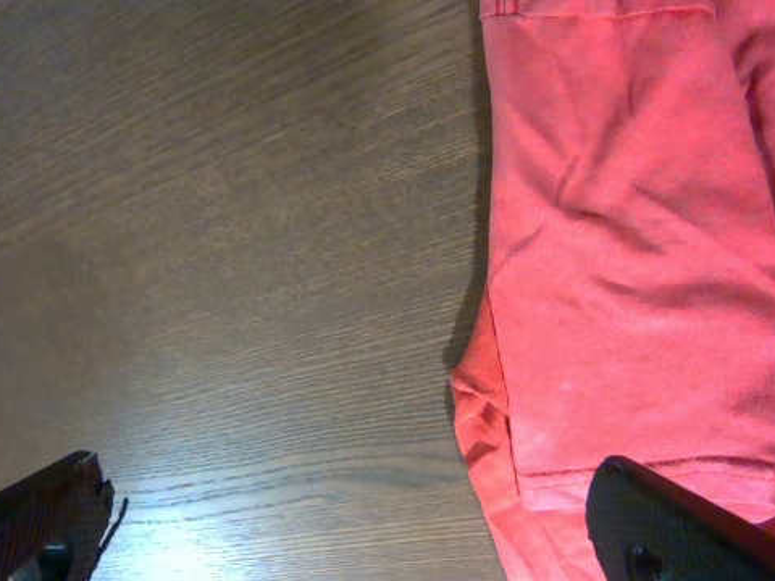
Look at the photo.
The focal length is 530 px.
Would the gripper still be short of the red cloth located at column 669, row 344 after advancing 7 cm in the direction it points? Yes
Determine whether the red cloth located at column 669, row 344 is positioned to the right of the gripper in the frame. Yes
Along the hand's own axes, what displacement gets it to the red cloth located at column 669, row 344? Right by 11.7 cm; down by 2.7 cm; forward by 9.4 cm
